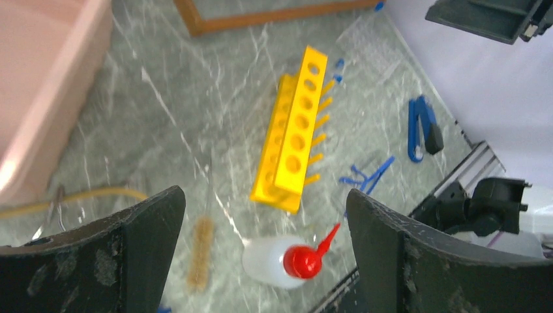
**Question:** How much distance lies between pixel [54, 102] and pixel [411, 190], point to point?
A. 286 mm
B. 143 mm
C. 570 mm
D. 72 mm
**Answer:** C.

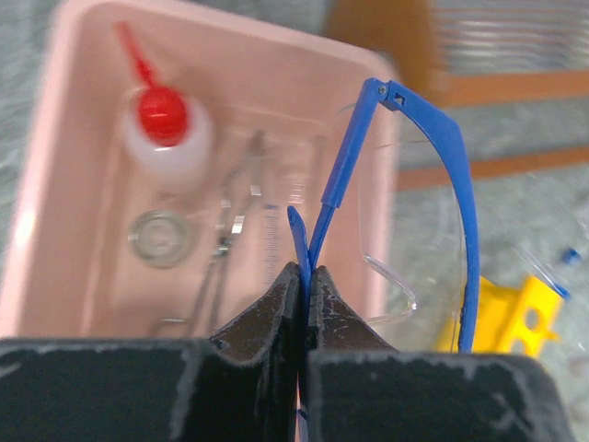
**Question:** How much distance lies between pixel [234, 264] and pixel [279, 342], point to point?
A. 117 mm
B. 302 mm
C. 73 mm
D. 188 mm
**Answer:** B.

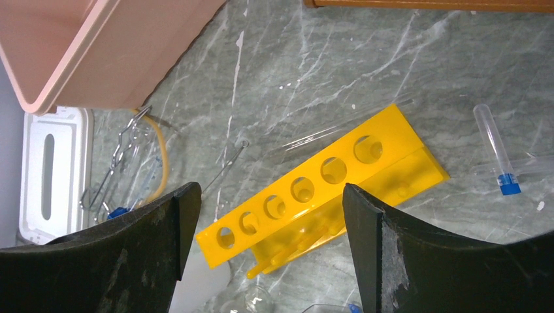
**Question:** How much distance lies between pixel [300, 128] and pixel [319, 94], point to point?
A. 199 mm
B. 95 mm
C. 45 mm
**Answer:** C.

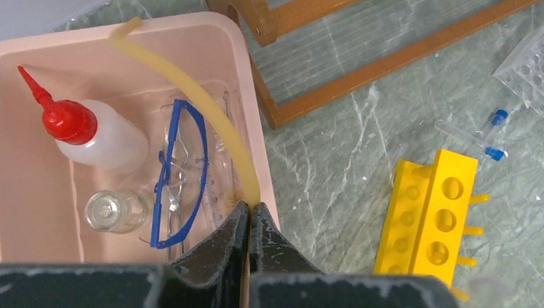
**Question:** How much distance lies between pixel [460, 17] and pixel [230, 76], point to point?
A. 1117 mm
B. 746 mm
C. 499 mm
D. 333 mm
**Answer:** D.

